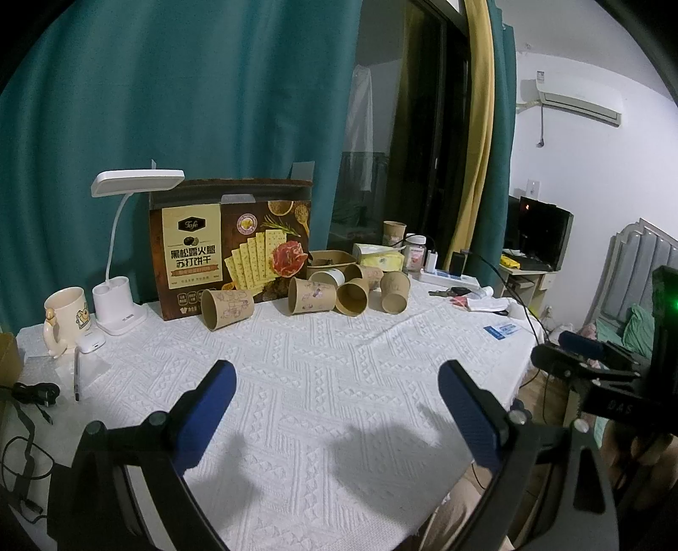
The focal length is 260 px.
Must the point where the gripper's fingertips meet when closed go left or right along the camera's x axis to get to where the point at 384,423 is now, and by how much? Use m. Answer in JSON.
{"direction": "right", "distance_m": 0.063}

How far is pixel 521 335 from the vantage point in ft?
1.67

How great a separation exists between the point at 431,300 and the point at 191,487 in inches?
25.27

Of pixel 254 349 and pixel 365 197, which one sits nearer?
pixel 254 349

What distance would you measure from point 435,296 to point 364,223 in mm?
933

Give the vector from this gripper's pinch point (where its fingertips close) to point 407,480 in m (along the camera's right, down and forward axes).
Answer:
(0.078, 0.173, 0.090)

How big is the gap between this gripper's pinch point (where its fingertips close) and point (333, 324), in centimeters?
38.4

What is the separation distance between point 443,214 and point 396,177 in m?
0.34

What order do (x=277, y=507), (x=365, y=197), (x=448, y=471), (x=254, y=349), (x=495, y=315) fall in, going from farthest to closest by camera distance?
(x=365, y=197) → (x=495, y=315) → (x=254, y=349) → (x=448, y=471) → (x=277, y=507)

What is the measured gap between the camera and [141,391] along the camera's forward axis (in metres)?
0.27

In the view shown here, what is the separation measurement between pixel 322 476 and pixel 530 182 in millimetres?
2363

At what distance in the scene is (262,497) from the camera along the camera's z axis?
187mm

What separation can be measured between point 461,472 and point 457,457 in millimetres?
23

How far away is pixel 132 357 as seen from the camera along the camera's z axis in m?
0.32

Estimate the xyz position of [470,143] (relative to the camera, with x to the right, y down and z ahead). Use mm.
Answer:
(626, -675, 948)

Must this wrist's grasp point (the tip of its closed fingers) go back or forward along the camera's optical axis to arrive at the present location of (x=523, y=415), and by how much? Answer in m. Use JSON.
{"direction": "back", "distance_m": 0.065}

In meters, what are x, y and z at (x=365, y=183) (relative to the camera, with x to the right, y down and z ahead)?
(0.181, -0.633, 1.468)

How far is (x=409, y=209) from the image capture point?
1339 mm

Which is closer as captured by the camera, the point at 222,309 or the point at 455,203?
the point at 222,309

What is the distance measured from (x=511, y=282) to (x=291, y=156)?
1326 millimetres

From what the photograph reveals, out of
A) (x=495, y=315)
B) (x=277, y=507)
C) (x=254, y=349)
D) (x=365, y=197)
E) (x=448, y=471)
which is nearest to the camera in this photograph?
(x=277, y=507)

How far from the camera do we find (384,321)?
0.54 meters

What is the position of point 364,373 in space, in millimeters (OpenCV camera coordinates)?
(44, 130, 386)

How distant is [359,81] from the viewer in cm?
128.0

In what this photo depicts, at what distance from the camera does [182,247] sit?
16.17 inches

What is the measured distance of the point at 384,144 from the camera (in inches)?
53.20

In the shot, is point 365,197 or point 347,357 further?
point 365,197
